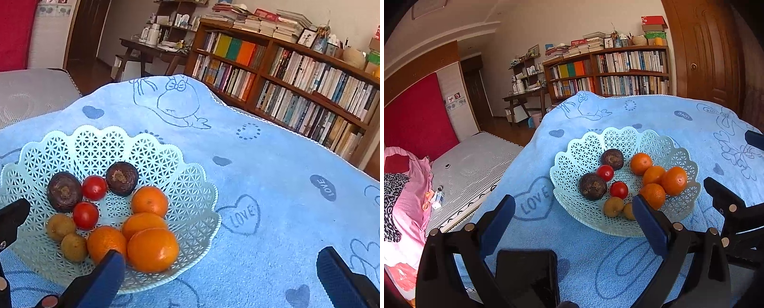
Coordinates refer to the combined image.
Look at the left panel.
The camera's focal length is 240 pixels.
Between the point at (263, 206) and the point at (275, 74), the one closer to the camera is the point at (263, 206).
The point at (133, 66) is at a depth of 303.2 cm.
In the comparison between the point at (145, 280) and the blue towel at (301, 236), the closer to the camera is the point at (145, 280).
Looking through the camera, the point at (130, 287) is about 13.7 cm away.
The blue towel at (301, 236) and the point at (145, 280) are 21.8 cm apart.
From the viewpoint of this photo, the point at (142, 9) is 333.0 cm away.
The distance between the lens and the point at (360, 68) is 102.3 cm.
